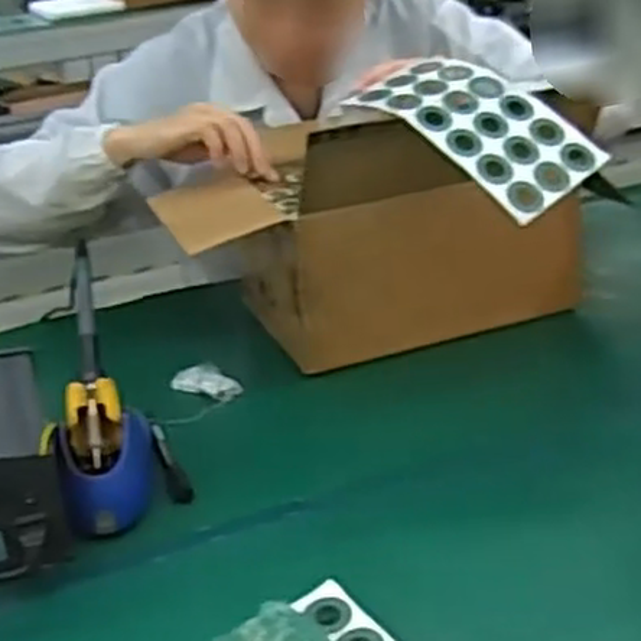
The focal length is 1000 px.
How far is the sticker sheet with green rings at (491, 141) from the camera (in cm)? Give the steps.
Edge pixels: (341, 102), (609, 158)
Actual span ≈ 23.3 cm
Apparent span = √((609 - 341)² + (158 - 102)²) = 274 px
Depth = focal length · actual span / apparent span = 1000 · 23.3 / 274 = 85.0 cm
